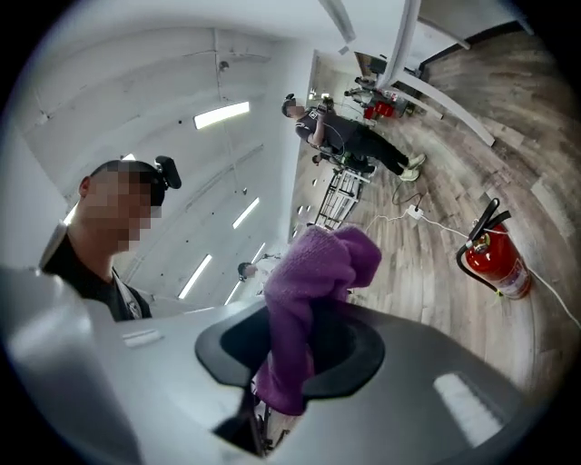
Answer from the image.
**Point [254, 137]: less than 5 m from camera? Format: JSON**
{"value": true}

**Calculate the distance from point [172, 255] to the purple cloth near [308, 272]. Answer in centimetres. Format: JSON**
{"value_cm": 407.4}

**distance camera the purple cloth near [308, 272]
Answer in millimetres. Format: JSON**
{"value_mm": 82}

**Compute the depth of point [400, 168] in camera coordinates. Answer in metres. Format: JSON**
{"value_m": 1.316}

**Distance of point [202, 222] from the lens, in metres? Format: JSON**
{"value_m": 3.423}

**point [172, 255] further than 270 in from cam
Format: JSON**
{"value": false}

